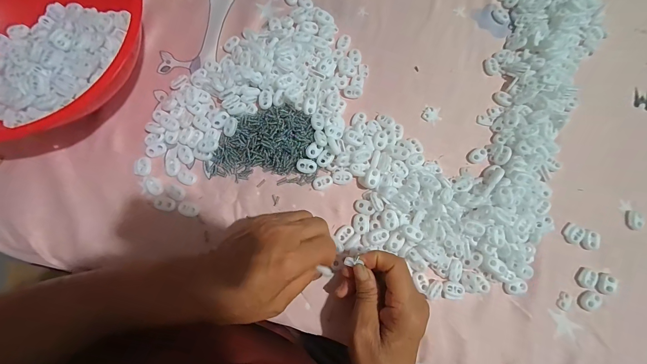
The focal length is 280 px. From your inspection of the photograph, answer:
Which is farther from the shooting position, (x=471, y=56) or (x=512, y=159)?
(x=471, y=56)

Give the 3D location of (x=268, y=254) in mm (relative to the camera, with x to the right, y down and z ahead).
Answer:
(-43, 57, 224)

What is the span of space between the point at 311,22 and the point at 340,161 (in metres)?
0.18

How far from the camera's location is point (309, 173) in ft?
1.05

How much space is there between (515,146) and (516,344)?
0.21 meters

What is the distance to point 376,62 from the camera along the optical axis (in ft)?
1.18

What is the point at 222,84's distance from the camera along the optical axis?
32.9 centimetres

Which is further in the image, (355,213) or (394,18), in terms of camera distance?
(394,18)

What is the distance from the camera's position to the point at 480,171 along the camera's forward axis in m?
0.33

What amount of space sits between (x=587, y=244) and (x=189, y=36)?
522 millimetres

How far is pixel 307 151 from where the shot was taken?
313 millimetres

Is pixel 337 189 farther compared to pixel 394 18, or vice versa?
pixel 394 18

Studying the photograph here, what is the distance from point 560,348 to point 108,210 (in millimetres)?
496

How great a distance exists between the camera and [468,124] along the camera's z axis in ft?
1.13

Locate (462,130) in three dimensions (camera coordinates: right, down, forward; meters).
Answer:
(0.168, -0.062, 0.343)

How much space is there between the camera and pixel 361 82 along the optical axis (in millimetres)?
347

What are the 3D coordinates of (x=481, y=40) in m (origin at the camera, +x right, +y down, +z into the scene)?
(0.202, -0.181, 0.364)

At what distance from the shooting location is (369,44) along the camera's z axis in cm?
36.4

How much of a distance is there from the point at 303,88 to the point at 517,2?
0.30 m

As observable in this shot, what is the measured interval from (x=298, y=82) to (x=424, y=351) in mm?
324

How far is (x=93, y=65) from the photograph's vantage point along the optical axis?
0.948 ft
